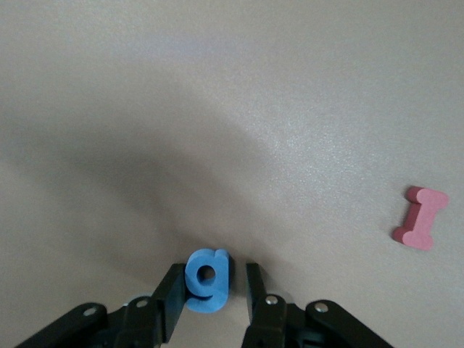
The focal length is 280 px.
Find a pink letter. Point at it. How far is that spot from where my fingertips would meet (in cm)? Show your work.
Where the fingertips would meet: pixel (215, 277), depth ≈ 16.4 cm
Pink letter: pixel (428, 201), depth ≈ 14.5 cm
Forward = object depth - fingertip depth = 14.5 - 16.4 = -1.9 cm
Right of the fingertips ≈ 11.2 cm
Down from the fingertips ≈ -4.6 cm
Total distance = √(forward² + right² + down²) = √((-1.9)² + 11.2² + (-4.6)²) = 12.3 cm
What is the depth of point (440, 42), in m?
0.142
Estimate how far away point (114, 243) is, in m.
0.153
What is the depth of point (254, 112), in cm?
14.6
